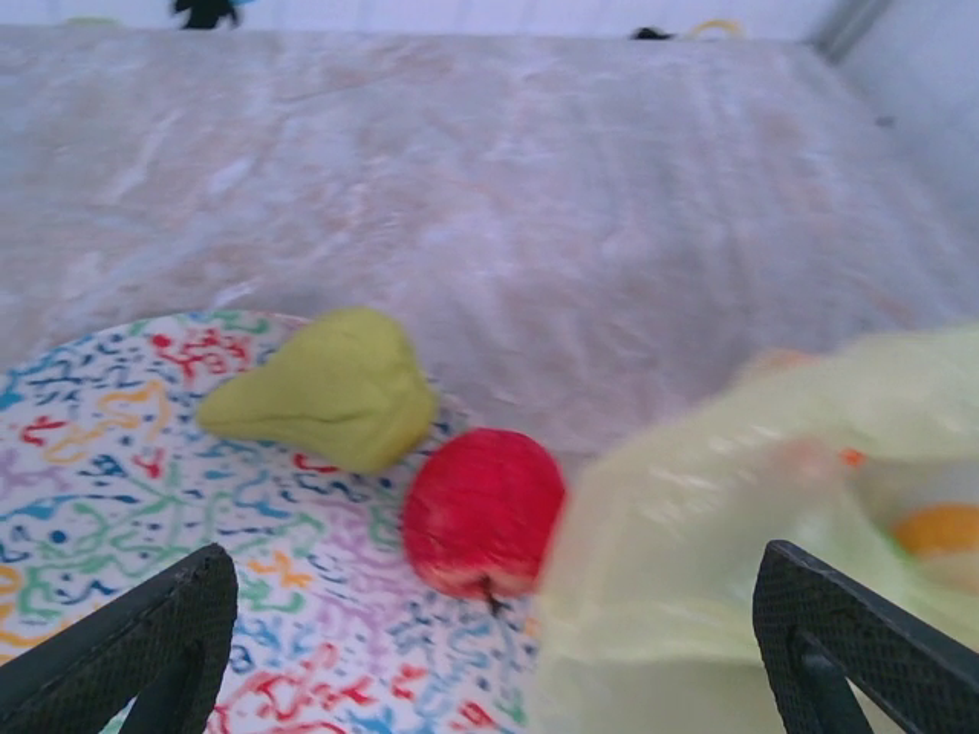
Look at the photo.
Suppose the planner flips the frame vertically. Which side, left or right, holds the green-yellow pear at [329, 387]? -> left
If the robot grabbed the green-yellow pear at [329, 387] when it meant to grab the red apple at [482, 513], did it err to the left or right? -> left
